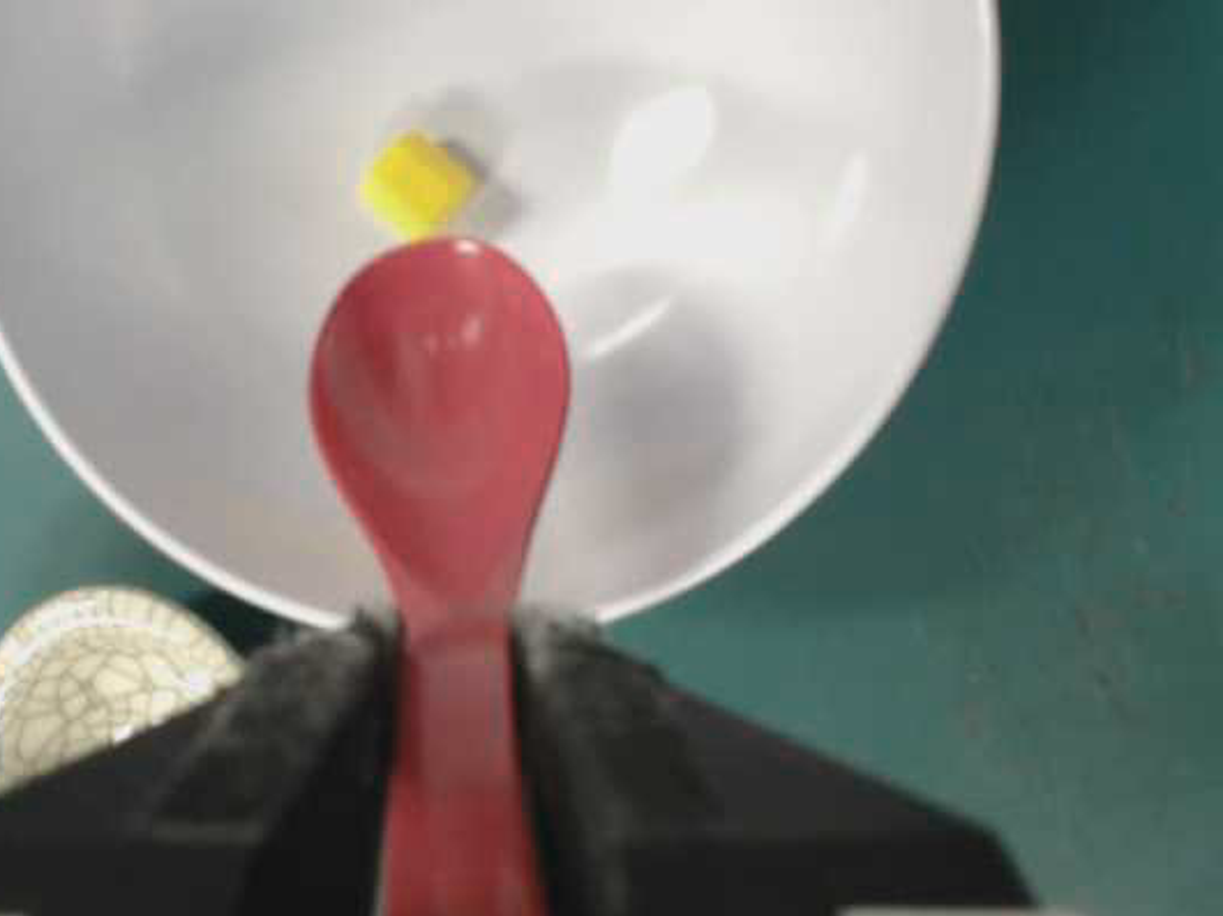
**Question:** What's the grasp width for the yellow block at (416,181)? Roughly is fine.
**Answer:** 15mm

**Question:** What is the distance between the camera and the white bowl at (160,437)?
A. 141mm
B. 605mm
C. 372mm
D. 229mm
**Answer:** D

